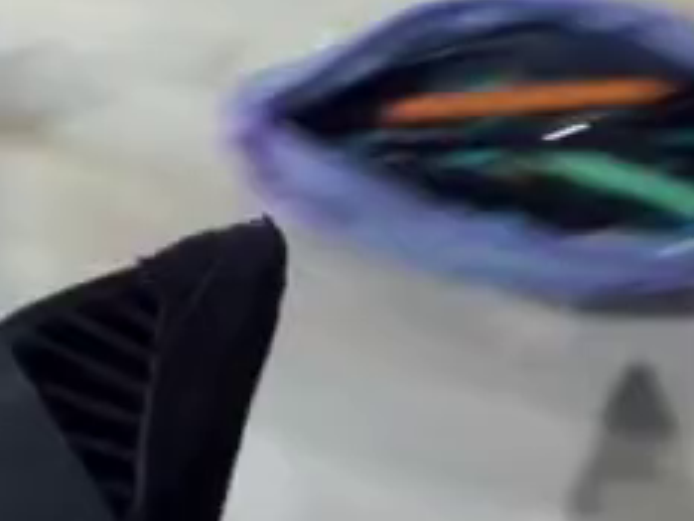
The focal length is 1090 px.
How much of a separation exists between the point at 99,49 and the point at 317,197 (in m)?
0.20

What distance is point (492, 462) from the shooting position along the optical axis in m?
0.43

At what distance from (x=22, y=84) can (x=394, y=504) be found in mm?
276

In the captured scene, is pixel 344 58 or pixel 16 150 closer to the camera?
pixel 344 58

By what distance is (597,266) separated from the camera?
1.199 ft

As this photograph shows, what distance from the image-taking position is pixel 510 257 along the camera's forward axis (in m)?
0.39

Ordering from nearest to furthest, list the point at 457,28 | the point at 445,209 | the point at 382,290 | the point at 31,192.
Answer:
the point at 457,28 < the point at 445,209 < the point at 382,290 < the point at 31,192

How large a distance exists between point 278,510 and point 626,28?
0.779 ft

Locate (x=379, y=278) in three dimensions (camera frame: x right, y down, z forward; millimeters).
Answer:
(14, 7, 462)

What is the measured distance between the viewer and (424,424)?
1.449 ft

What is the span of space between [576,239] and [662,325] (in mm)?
62

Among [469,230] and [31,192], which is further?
[31,192]

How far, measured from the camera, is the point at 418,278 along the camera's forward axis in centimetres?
45.5

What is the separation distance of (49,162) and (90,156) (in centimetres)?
2.2

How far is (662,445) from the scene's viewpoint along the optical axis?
0.40m

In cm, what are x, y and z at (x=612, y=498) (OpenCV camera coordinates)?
(9.9, 8.9, 40.7)

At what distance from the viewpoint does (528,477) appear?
421 mm

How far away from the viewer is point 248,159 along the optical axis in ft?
1.30

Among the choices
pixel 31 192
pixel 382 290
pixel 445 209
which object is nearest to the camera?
pixel 445 209

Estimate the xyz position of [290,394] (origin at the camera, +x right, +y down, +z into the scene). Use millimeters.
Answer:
(-22, 55, 466)

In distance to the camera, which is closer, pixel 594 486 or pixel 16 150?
pixel 594 486

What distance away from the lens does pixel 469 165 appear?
1.366 ft

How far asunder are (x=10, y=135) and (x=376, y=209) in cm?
23.6
